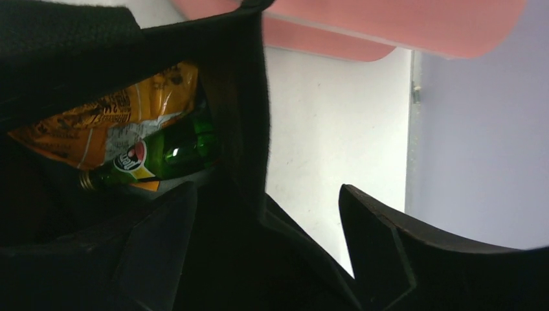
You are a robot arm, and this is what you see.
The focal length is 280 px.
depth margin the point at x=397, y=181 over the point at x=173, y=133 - 9.4in
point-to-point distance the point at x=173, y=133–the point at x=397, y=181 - 18.4in
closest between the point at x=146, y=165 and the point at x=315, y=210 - the point at x=146, y=165
